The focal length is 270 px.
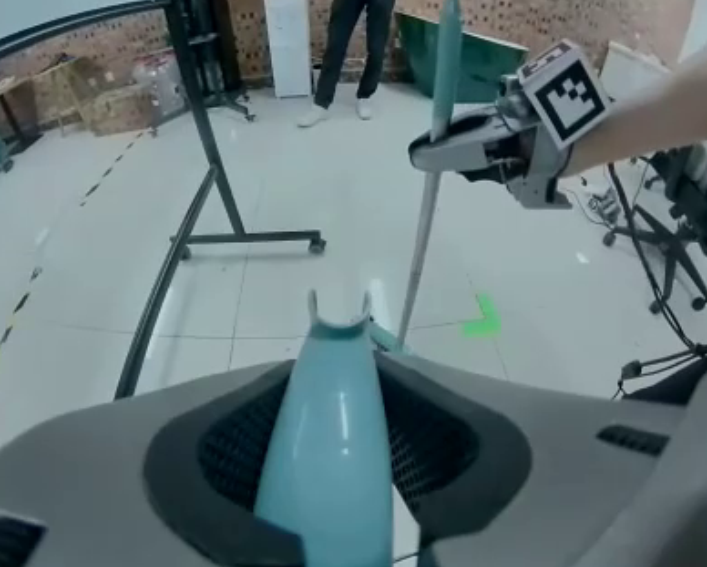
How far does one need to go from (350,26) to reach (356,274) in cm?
147.1

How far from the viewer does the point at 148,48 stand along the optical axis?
144.0 cm

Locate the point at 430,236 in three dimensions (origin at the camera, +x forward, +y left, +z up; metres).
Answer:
(1.040, -0.302, 0.177)

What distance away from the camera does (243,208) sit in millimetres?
1085

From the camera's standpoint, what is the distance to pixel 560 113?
0.162 metres

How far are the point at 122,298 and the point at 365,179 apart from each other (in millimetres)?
1131

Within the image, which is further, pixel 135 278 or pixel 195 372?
pixel 135 278

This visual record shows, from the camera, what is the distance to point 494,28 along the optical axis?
1699 millimetres

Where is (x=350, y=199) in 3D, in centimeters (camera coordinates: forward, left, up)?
(114.2, 0.9, 36.0)

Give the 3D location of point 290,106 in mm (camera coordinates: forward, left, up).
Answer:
(1710, 458, 1296)

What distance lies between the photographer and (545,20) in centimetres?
159.8

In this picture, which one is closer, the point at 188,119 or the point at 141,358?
the point at 141,358

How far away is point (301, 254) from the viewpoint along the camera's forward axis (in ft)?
3.165

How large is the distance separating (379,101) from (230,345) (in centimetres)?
197.8

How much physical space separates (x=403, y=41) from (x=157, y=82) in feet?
6.546

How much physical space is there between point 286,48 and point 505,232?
191.5 centimetres

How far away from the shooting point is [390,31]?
1711mm

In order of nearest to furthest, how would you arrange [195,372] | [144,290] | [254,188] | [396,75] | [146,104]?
[195,372] < [144,290] < [254,188] < [146,104] < [396,75]

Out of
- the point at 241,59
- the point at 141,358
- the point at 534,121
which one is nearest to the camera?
the point at 534,121

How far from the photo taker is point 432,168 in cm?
25.2

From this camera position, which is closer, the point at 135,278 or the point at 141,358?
the point at 141,358

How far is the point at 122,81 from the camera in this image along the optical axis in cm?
160.7

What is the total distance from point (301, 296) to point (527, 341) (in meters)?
0.727
